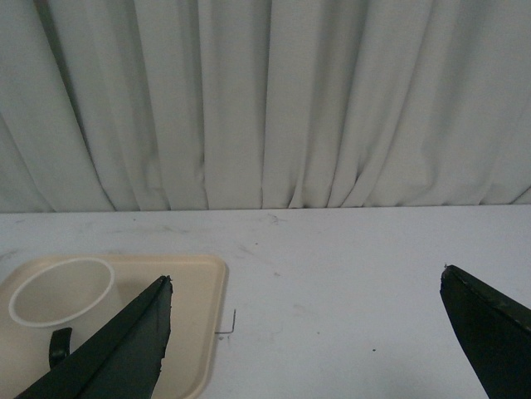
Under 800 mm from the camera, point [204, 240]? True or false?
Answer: True
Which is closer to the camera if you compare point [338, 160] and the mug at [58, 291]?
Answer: mug at [58, 291]
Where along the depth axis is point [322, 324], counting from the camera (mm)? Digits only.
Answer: 411
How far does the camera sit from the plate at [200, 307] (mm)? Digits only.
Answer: 433
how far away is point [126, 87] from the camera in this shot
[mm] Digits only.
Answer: 480
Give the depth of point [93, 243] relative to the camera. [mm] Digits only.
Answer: 557
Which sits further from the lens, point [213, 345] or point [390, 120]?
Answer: point [390, 120]
